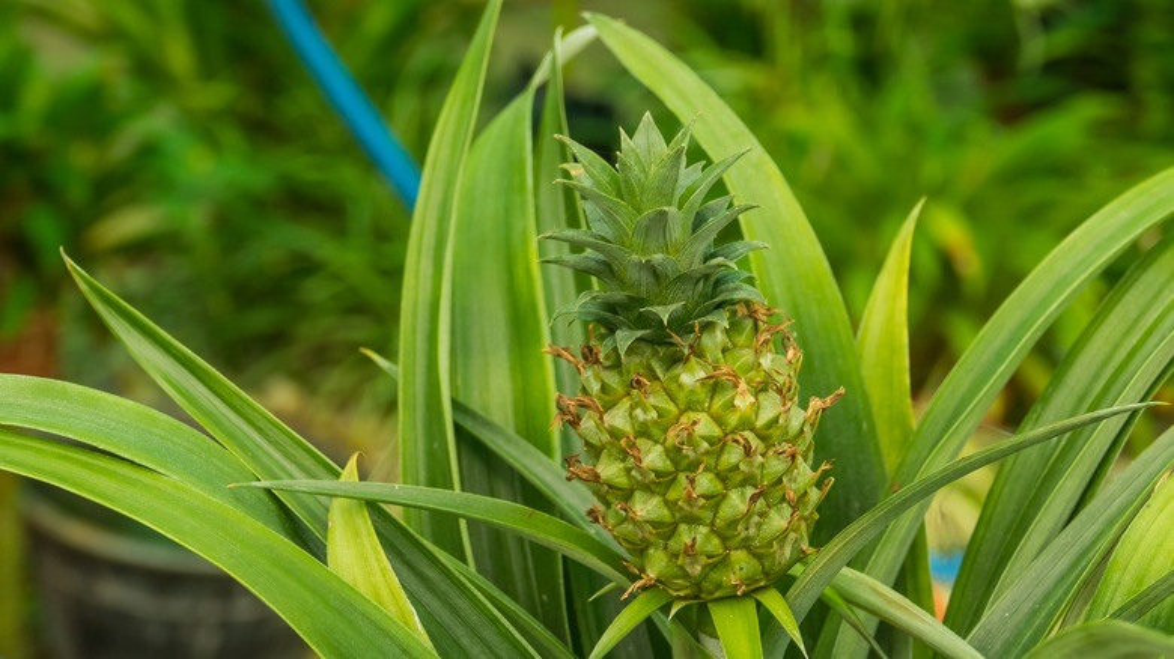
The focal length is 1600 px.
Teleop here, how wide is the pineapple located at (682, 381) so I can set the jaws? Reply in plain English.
The pineapple located at (682, 381): about 0.108 meters.
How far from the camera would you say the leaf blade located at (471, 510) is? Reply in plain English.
About 0.699 meters.
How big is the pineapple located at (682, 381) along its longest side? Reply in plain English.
around 0.208 meters
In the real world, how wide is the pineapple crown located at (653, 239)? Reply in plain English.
Close to 0.094 meters.
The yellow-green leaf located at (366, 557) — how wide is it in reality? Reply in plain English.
It's about 0.024 meters across.
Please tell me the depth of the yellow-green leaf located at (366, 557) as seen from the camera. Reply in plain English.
0.723 meters or so.
